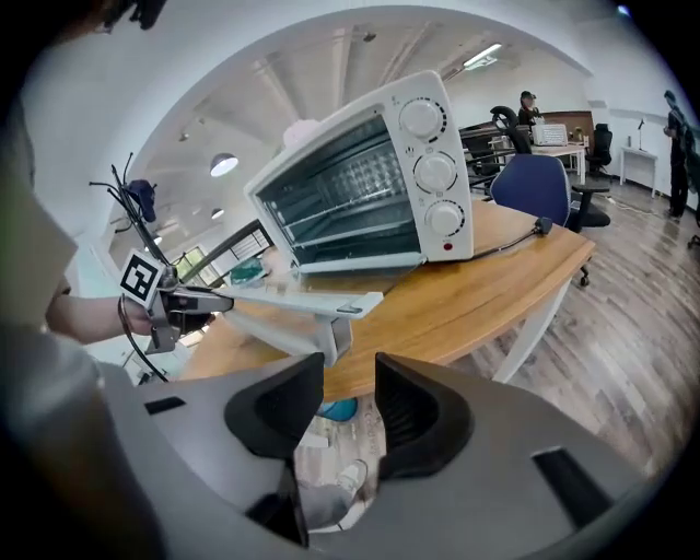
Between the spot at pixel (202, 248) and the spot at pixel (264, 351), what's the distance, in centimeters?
733.8 cm
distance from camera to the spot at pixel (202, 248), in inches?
197.5 in
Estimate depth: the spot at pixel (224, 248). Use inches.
45.1 in
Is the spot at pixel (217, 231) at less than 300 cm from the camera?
No
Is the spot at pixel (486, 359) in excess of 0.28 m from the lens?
Yes
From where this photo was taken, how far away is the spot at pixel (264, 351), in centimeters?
25.5 cm
